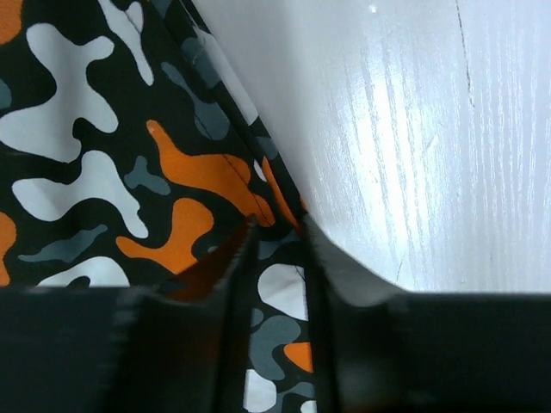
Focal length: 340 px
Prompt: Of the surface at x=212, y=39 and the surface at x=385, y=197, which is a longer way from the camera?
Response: the surface at x=385, y=197

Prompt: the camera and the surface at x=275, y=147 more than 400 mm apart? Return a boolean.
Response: false

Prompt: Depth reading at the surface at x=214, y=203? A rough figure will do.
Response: approximately 156 mm

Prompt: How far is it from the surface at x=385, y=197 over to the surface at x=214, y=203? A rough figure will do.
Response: approximately 78 mm

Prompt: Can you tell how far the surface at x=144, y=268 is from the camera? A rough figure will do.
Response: approximately 170 mm

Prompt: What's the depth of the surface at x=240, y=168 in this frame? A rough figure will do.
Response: approximately 150 mm

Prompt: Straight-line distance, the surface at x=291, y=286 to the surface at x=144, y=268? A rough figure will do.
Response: approximately 76 mm

